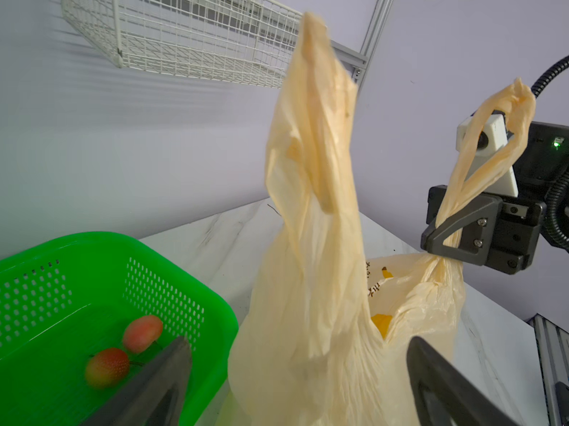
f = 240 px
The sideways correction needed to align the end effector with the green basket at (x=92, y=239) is 11 inches left.
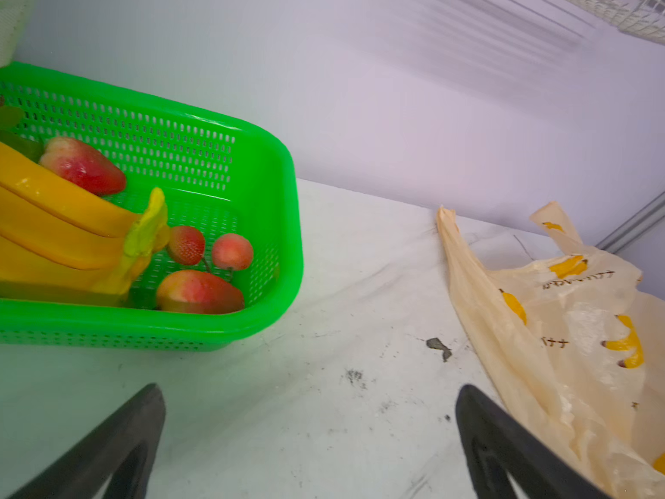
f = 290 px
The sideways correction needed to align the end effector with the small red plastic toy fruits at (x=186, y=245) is 5 inches left.
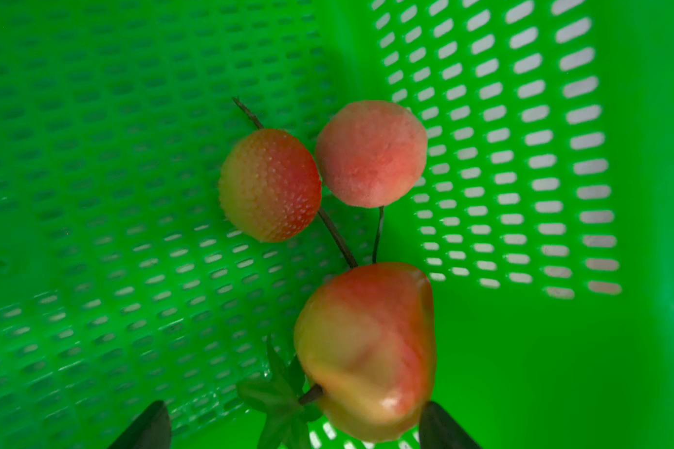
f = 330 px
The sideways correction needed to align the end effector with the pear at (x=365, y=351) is 1 inch right.
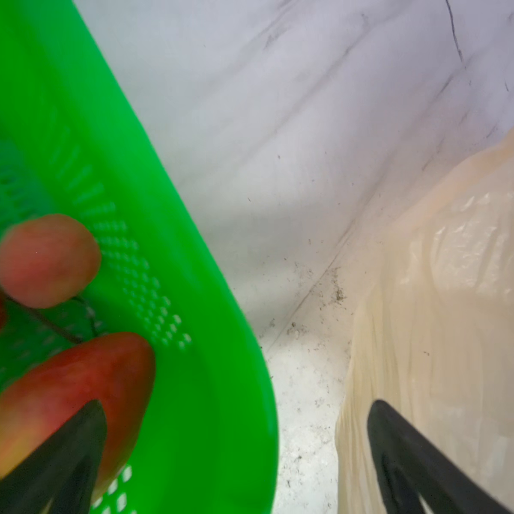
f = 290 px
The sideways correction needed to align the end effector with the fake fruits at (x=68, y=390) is 3 inches left.
